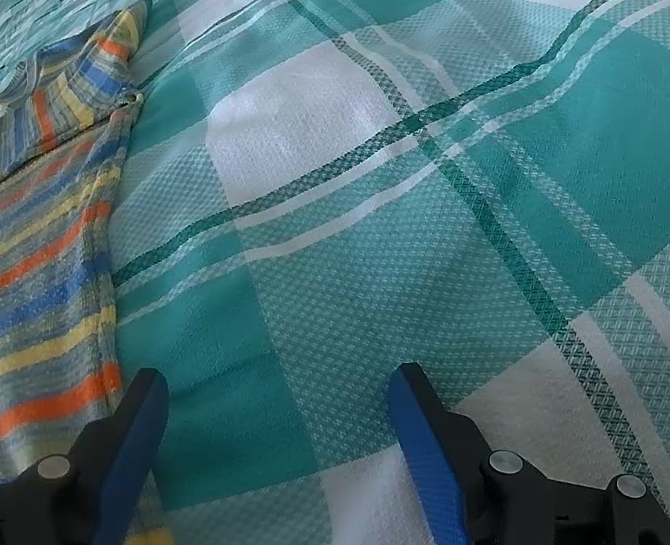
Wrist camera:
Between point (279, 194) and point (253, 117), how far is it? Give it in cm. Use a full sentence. The segment joining point (253, 117) and point (279, 194) has a length of 4.9 centimeters.
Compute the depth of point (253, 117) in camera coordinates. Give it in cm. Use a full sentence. From where the picture was taken, point (253, 117) is about 18.1 centimeters away.
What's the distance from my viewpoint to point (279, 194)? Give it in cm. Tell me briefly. From the lens, point (279, 194) is about 15.4 centimeters away.
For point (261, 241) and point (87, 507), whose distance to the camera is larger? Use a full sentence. Of point (261, 241) and point (87, 507), the more distant from the viewpoint is point (261, 241).
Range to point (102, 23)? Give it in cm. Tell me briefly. In camera coordinates, point (102, 23) has a depth of 33.2 centimeters.
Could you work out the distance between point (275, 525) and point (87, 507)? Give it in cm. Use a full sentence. In the real scene, point (275, 525) and point (87, 507) are separated by 4.9 centimeters, point to point.
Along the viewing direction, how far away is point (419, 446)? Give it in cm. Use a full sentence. The distance between the camera and point (419, 446) comes out to 8.8 centimeters.
